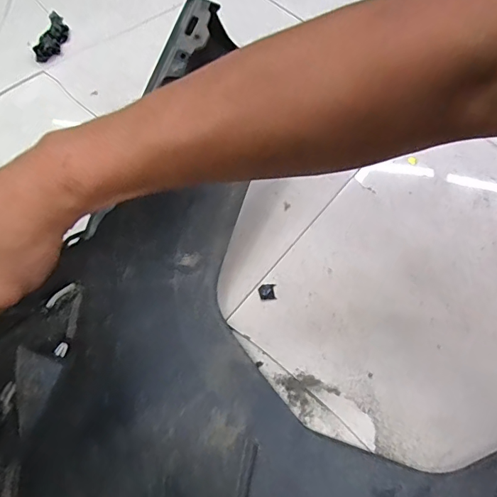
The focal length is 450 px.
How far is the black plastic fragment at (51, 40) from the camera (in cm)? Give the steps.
Edges: (61, 16), (37, 62)
Physical size: about 7.0 cm
Apparent size = sqrt((61 - 37)^2 + (62 - 16)^2) = 52 px
Depth = focal length * physical size / apparent size = 450 * 7.0 / 52 = 60.6 cm
